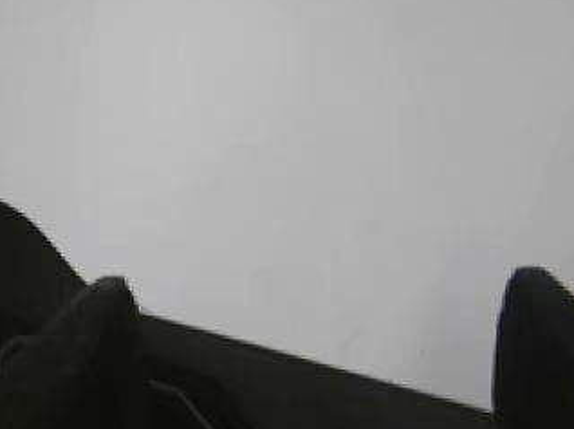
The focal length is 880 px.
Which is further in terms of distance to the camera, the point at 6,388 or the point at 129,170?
the point at 129,170

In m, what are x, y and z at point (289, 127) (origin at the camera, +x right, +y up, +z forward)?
(0.001, 0.031, 0.312)

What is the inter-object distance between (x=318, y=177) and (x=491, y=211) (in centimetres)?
6.1

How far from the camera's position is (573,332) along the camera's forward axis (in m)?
0.10

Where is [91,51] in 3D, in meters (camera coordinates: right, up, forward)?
(-0.070, 0.059, 0.318)

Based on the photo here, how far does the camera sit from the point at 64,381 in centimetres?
9.3

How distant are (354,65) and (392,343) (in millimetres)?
98

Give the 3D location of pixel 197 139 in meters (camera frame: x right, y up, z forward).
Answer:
(-0.031, 0.026, 0.313)

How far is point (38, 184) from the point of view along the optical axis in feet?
1.03

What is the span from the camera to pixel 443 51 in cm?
31.1

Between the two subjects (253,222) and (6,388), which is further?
(253,222)

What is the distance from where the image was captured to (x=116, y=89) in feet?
1.04

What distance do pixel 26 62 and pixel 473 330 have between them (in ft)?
0.60

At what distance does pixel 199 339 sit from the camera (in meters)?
0.32

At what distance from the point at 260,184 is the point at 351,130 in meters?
0.04

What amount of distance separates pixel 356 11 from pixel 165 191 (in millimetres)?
94

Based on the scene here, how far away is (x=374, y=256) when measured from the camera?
0.30 m

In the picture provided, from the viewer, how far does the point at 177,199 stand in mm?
311

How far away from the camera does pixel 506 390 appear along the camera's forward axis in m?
0.12

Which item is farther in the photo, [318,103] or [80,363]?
[318,103]
